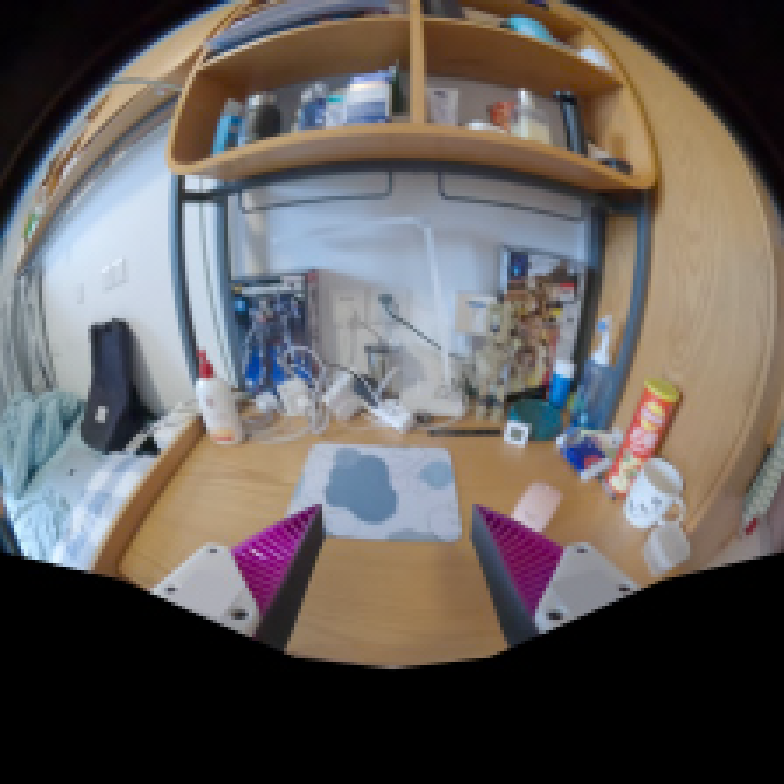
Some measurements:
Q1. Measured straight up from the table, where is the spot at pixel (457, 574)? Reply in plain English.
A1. It's 0.0 cm up.

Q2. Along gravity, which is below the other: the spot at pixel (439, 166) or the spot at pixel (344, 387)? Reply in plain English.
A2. It's the spot at pixel (344, 387).

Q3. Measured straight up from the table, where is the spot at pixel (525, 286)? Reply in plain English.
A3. Its height is 28.7 cm.

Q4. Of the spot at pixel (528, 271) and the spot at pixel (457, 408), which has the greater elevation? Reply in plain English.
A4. It's the spot at pixel (528, 271).

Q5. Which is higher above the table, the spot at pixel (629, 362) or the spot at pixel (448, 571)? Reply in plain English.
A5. It's the spot at pixel (629, 362).

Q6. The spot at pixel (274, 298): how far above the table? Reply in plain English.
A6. It's 25.9 cm up.

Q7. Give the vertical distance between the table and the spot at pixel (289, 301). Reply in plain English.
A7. Its height is 24.9 cm.

